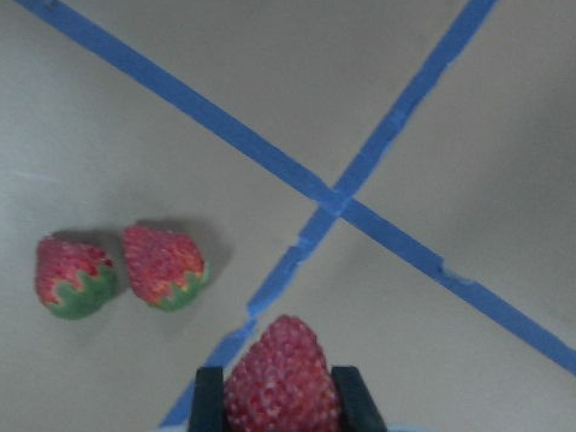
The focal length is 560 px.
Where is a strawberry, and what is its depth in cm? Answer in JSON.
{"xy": [283, 404], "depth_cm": 13.3}
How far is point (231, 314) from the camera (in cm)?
24.6
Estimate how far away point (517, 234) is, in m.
0.237
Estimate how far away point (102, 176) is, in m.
0.232
